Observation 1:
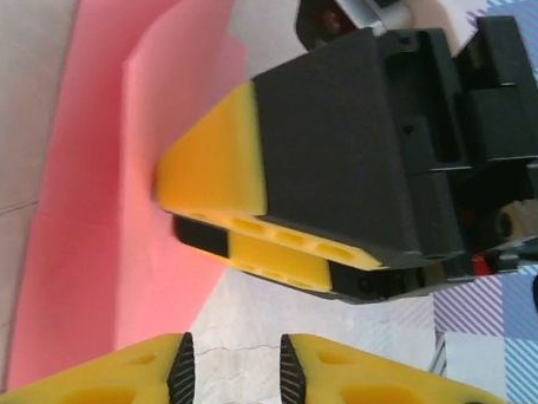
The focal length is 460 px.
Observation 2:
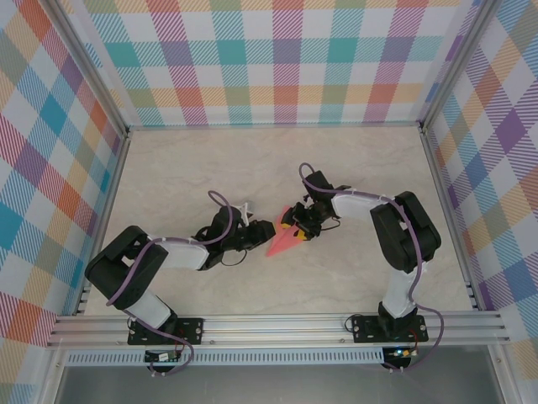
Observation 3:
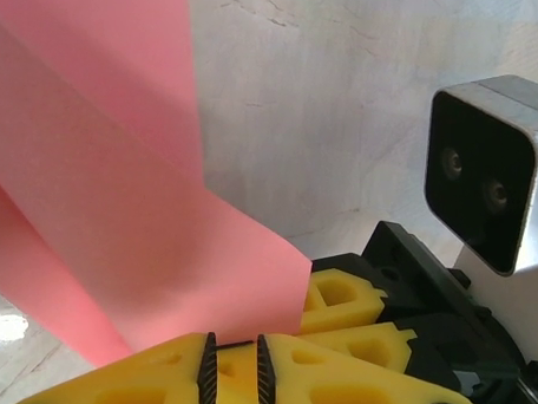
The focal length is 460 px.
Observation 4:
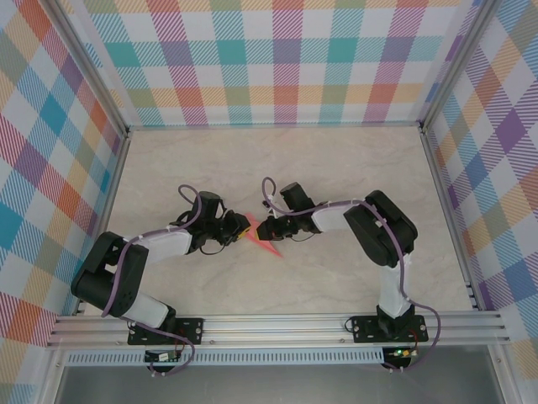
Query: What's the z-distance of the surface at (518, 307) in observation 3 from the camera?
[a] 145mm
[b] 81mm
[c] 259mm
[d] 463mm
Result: [a]
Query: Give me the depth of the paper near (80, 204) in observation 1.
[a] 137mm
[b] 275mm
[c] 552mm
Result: [a]
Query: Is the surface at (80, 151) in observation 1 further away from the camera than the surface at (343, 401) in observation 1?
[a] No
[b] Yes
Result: [b]
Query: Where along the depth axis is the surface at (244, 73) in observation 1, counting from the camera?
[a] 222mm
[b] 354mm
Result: [a]
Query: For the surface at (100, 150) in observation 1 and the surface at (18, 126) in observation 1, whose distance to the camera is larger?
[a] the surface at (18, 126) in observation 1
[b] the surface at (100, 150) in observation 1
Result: [b]
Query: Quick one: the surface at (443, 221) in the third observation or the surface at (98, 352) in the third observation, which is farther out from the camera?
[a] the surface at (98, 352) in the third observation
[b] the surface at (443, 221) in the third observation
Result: [b]
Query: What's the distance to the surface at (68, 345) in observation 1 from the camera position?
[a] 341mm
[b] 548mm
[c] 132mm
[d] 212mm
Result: [c]
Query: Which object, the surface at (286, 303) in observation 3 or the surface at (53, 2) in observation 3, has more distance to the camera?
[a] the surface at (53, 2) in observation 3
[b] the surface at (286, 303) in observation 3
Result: [b]
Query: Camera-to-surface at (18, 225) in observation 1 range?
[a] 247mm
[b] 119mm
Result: [b]
